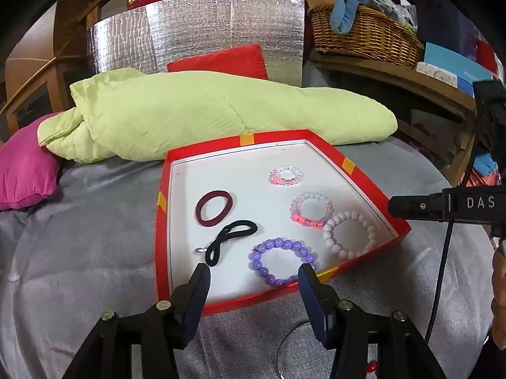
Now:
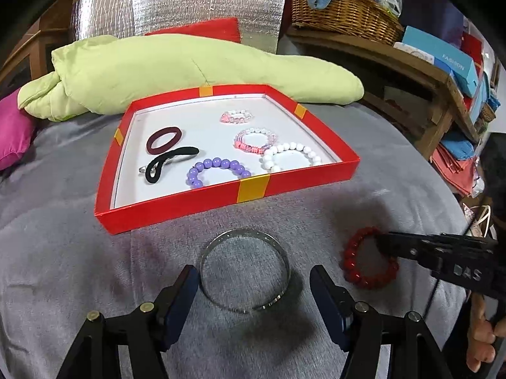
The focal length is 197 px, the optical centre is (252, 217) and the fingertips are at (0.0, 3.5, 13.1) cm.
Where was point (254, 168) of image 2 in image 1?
[315, 246]
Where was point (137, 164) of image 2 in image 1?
[188, 237]
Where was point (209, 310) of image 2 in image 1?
out of view
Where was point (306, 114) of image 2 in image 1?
[355, 170]
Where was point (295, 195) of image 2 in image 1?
[354, 273]
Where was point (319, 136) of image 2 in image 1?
[371, 199]
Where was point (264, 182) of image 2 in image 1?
[332, 272]
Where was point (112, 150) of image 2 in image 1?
[159, 220]
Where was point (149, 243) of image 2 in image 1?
[221, 334]
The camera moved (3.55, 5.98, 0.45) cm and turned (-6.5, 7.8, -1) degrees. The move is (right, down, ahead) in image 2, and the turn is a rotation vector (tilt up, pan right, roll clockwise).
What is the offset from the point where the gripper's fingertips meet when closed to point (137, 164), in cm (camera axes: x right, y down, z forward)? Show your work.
Match in image 1: (188, 237)
Lens distortion: too large to triangulate
Estimated depth: about 19.5 cm
Right of the camera: about -13.5 cm
Down from the camera: about -6.2 cm
From the fingertips = (right, down, depth) - fingertips = (-13.5, -6.2, 19.5) - (0.0, 3.5, 13.1) = (-13.5, -9.7, 6.4) cm
Between the fingers? no
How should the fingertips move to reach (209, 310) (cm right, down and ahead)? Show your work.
Match in image 1: out of view, so can't triangulate
Estimated depth: about 11.5 cm
Right of the camera: about -2.8 cm
Down from the camera: about 6.0 cm
From the fingertips = (right, down, depth) - fingertips = (-2.8, 6.0, 11.5) - (0.0, 3.5, 13.1) = (-2.8, 2.5, -1.6) cm
Between the fingers? no
